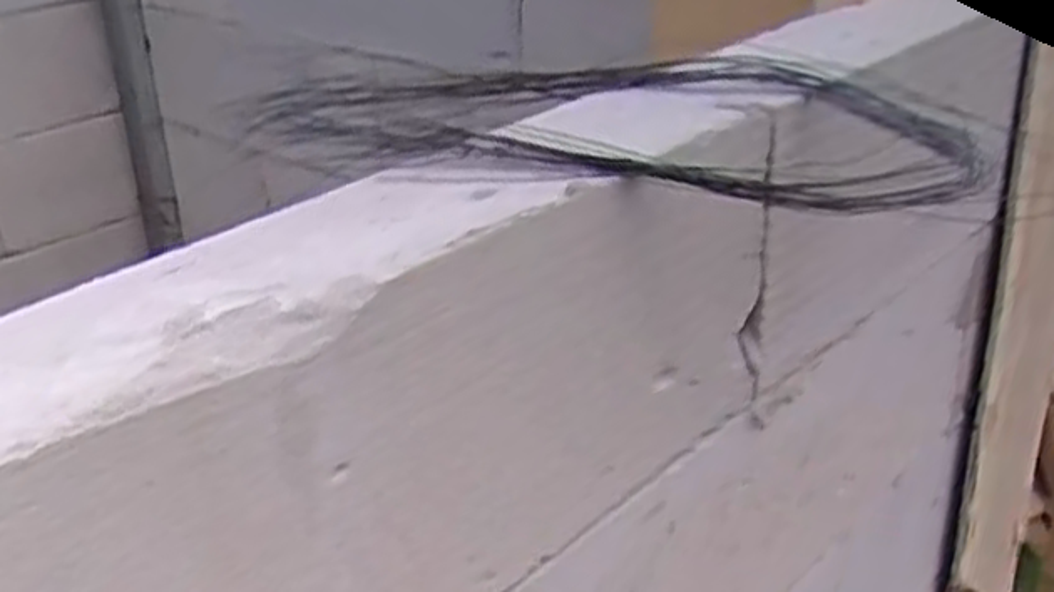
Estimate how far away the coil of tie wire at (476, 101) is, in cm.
60.5
